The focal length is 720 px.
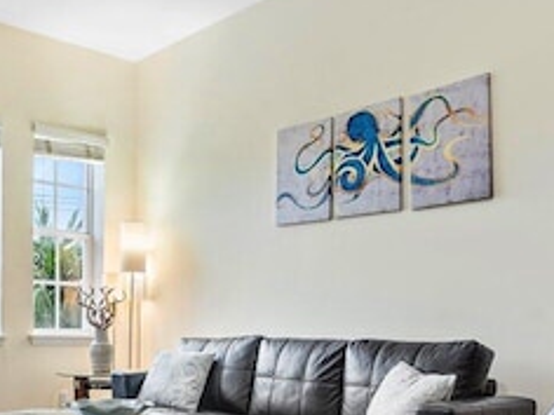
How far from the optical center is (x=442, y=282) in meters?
3.94

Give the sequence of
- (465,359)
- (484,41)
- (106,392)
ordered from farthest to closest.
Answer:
1. (106,392)
2. (484,41)
3. (465,359)

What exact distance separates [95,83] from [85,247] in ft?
4.24

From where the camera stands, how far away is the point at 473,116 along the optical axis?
3948 mm

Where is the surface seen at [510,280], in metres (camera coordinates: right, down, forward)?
(1.05, 0.37, 3.71)

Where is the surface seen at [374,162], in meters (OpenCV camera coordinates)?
(0.49, -0.22, 4.28)

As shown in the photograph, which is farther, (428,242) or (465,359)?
(428,242)

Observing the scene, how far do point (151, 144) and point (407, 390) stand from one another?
127 inches

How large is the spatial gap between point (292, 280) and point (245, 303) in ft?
1.39

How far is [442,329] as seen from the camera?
3.90 meters

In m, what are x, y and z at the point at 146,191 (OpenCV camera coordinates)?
(-1.05, -0.13, 5.75)

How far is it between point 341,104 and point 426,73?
0.53m

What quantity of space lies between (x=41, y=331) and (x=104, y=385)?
744 millimetres

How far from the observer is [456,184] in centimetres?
395

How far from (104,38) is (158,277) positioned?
6.07ft

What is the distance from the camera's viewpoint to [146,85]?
233 inches

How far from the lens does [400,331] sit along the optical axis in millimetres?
4047

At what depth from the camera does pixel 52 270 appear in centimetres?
524

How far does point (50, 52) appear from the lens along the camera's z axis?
5.41 metres

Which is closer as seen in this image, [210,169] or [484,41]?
[484,41]

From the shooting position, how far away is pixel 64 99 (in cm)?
545

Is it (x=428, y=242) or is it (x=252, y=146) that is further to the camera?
(x=252, y=146)

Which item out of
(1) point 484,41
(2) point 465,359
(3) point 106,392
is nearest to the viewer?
(2) point 465,359
